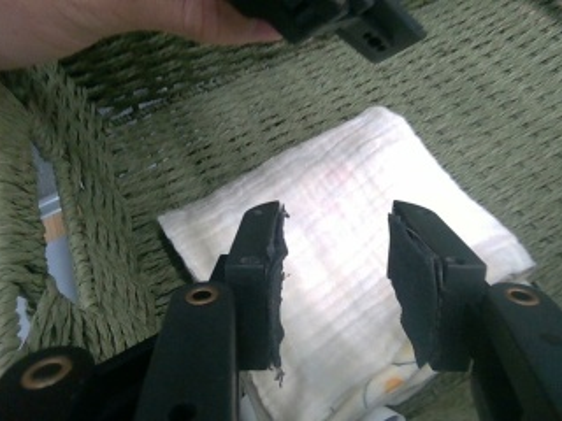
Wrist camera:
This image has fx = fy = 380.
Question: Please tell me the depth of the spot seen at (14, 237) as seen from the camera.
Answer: 10.6 cm.

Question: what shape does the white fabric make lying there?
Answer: it's roughly a rectangle with soft corners.

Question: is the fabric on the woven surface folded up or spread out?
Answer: it's folded up into a flat stack.

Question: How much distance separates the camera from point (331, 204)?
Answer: 20.3 cm.

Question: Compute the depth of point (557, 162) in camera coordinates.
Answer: 22.8 cm.

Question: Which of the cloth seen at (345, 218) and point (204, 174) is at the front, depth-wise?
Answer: The cloth seen at (345, 218).

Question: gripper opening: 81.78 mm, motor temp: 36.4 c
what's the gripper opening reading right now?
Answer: 81.78 mm

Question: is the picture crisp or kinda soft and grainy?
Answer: kinda soft and grainy

